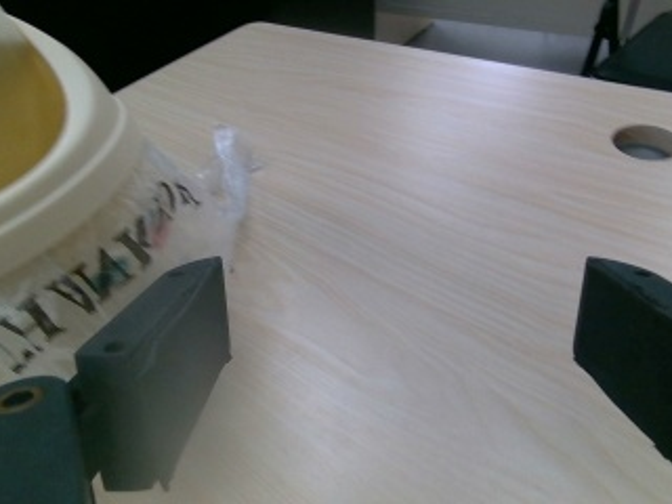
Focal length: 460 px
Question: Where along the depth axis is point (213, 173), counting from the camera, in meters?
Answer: 0.360

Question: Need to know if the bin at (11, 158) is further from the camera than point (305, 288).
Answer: no

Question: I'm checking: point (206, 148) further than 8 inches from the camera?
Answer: yes

